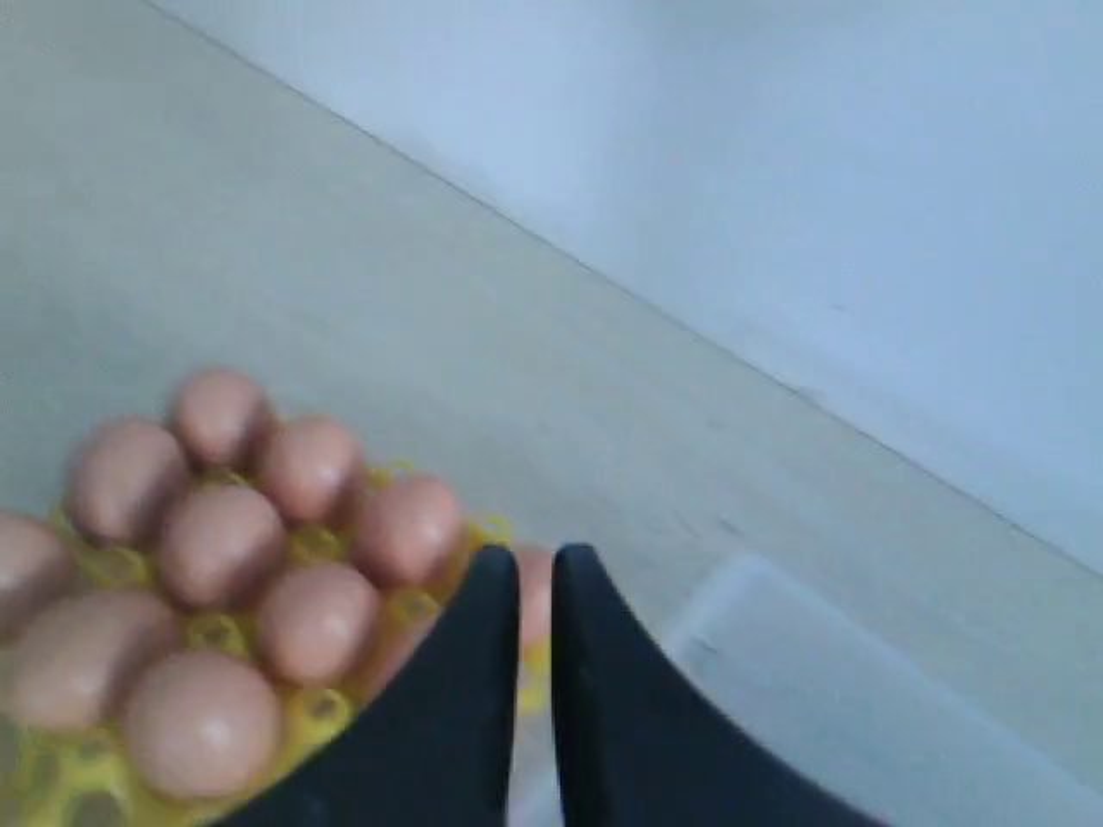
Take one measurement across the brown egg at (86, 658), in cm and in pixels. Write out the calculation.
Real size ≈ 3.7 cm
Edge pixels: (40, 613), (123, 693)
Size in the image = √((123 − 40)² + (693 − 613)²) = 115 px
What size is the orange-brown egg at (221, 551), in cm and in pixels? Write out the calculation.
Real size ≈ 4.3 cm
Edge pixels: (221, 486), (221, 609)
Size in the image = 609 − 486 = 123 px
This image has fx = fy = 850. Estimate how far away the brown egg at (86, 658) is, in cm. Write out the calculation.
Distance from the camera = focal length × real size / size in the image = 850 × 3.7 / 115 = 27.3 cm
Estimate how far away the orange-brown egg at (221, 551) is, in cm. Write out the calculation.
Distance from the camera = focal length × real size / size in the image = 850 × 4.3 / 123 = 29.7 cm
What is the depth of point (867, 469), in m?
0.478
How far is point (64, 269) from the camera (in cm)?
47.9
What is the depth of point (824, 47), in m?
0.408
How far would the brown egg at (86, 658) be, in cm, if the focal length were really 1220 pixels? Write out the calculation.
Distance from the camera = focal length × real size / size in the image = 1220 × 3.7 / 115 = 39.3 cm
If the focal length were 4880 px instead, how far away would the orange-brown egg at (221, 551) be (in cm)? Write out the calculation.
Distance from the camera = focal length × real size / size in the image = 4880 × 4.3 / 123 = 170.6 cm
